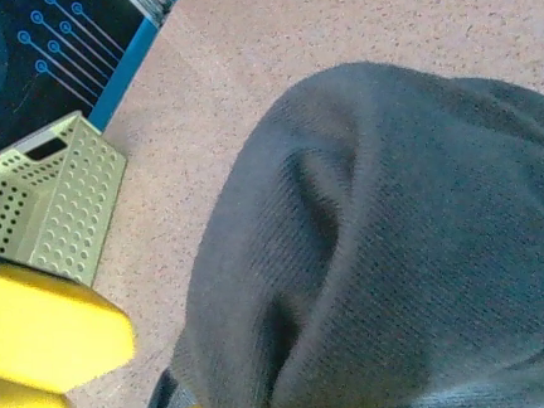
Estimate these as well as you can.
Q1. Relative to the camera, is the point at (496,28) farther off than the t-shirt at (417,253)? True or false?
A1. true

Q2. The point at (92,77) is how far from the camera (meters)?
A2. Approximately 0.769 meters.

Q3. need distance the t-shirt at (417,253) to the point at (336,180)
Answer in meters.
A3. 0.017 meters

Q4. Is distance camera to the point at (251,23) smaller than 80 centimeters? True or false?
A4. true

